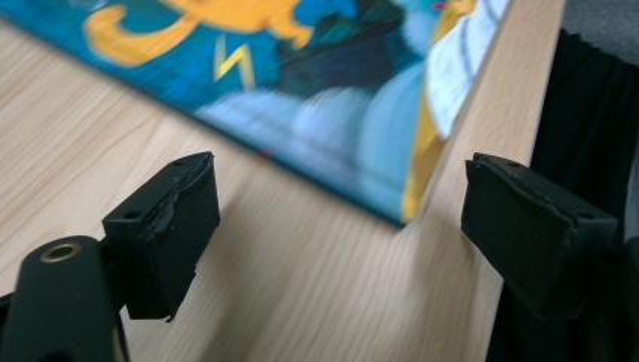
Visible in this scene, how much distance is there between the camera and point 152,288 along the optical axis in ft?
0.213

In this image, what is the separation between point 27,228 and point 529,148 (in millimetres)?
172

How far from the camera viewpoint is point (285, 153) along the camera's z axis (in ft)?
0.368

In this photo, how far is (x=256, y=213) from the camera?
0.106 metres

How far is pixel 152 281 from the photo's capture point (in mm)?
64

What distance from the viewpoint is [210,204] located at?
8.8 centimetres

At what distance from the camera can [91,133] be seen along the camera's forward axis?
113 mm

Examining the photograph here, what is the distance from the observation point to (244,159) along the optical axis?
0.113m

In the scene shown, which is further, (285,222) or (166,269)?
(285,222)

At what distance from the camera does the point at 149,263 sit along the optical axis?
0.206 ft

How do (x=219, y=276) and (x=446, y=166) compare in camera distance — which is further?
(x=446, y=166)

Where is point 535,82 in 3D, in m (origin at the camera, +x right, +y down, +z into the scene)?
(0.091, -0.042, 0.137)

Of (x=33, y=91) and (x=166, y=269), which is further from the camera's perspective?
(x=33, y=91)

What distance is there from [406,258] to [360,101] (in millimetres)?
59

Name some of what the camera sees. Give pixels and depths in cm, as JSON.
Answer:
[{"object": "book", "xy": [302, 61], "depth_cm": 12.9}]

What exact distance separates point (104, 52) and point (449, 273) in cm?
14.9

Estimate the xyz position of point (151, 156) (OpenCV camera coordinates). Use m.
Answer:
(-0.058, -0.009, 0.111)

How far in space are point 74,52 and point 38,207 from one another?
6.3 centimetres
